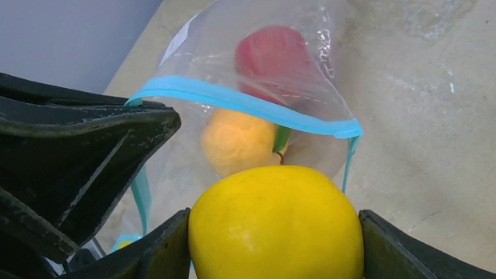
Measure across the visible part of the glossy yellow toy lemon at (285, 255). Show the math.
True size ≈ 6.2 cm
Edge pixels: (191, 255), (362, 255)
Apparent size = 362 - 191 = 171 px
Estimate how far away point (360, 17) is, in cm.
35.4
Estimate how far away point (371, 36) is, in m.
0.34
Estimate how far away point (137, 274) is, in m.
0.08
